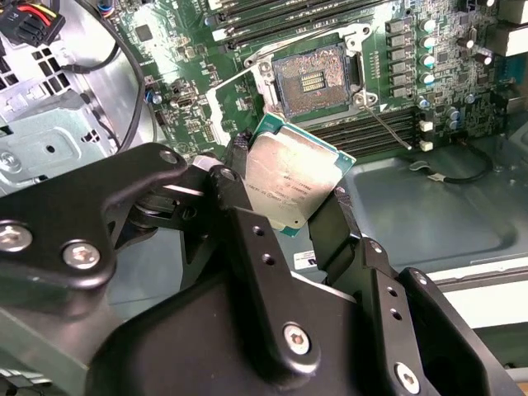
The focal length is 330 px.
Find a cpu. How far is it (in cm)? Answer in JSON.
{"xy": [289, 182], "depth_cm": 14.8}
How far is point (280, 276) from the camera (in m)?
0.076
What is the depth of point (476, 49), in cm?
25.7
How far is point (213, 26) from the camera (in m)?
0.248
